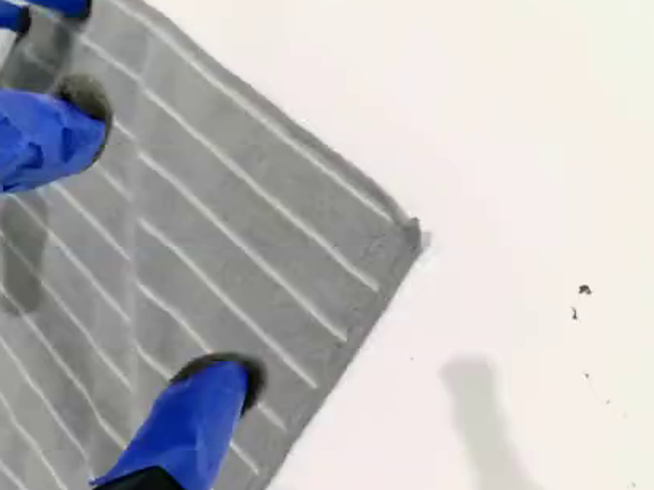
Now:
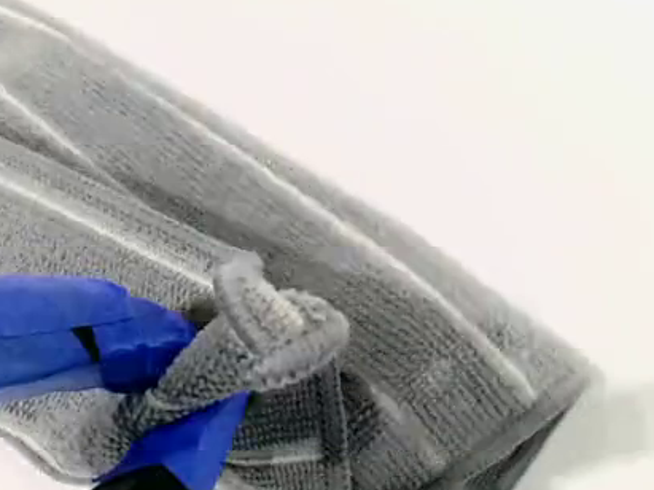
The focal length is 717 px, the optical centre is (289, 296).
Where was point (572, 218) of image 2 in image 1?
[463, 293]
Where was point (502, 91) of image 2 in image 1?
[435, 203]
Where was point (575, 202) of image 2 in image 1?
[466, 282]
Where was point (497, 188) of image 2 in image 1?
[421, 264]
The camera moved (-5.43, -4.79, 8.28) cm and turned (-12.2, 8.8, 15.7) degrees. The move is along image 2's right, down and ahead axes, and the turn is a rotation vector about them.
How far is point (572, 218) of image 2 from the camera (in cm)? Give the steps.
In image 1: (463, 293)
Lens distortion: small
Corrected for the turn = (463, 293) rotated by (12.2, -8.8, -15.7) degrees = (326, 109)
Disparity in x = 326 − 572 = -246 px
Pixels from centre = 326 − 289 = 37 px
Depth = (focal length × move right − pixels from centre × move ahead) ÷ disparity = (717 × (-5.43) − 37 × 8.28) ÷ (-246) = (-3893.31 − 306.36) ÷ (-246) = -4199.67 ÷ (-246) = 17.1 cm
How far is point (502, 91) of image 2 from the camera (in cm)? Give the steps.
In image 1: (435, 203)
Lens distortion: small
Corrected for the turn = (435, 203) rotated by (12.2, -8.8, -15.7) degrees = (276, 22)
Disparity in x = 276 − 502 = -226 px
Pixels from centre = 276 − 289 = -13 px
Depth = (focal length × move right − pixels from centre × move ahead) ÷ disparity = (717 × (-5.43) − (-13) × 8.28) ÷ (-226) = (-3893.31 − (-107.64)) ÷ (-226) = -3785.67 ÷ (-226) = 16.8 cm
